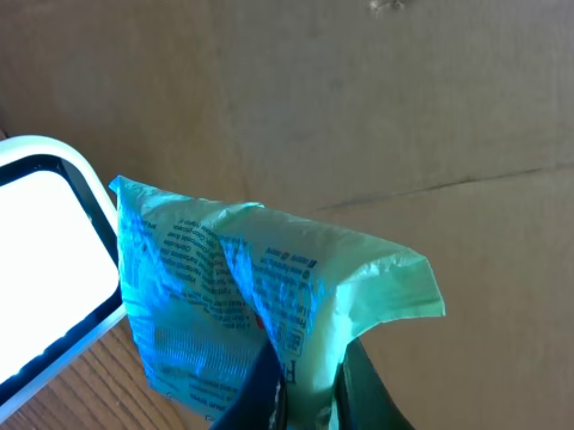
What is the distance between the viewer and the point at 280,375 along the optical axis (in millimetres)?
73

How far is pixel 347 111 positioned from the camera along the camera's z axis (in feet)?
0.66

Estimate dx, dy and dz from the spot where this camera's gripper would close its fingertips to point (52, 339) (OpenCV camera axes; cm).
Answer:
(-9.5, 1.3, 5.8)

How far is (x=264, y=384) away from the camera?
6.9 centimetres

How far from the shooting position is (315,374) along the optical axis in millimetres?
74

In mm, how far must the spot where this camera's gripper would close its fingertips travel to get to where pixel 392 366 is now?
207

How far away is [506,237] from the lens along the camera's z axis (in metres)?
0.22

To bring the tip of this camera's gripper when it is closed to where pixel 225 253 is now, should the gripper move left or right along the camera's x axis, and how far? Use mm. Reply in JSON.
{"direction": "left", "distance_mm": 21}

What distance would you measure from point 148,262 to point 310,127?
0.12 metres

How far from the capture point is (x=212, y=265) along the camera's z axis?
0.10m

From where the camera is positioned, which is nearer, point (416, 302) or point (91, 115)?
point (416, 302)

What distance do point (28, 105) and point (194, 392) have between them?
21.0 cm

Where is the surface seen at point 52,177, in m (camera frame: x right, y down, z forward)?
(-0.089, -0.014, 0.152)

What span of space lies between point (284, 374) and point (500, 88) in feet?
0.58

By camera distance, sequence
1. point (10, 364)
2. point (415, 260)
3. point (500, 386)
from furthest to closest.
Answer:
point (500, 386) > point (10, 364) > point (415, 260)

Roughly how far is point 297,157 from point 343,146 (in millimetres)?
27

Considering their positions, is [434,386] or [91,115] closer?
[91,115]

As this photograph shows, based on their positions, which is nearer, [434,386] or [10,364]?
[10,364]

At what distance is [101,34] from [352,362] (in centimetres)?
21.4

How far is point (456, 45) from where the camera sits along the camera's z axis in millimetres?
178

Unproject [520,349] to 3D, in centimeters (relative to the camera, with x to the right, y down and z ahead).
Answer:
(15.7, 9.0, 24.8)

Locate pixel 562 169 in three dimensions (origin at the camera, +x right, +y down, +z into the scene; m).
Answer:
(0.145, -0.024, 0.193)

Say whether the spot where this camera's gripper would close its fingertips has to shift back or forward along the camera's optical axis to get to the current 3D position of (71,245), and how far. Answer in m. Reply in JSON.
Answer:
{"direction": "forward", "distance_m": 0.063}

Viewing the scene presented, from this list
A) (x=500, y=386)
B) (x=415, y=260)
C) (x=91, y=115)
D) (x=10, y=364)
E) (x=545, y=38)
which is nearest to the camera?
(x=415, y=260)

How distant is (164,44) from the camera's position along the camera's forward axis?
0.20m

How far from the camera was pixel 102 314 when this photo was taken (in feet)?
0.55

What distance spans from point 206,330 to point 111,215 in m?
0.09
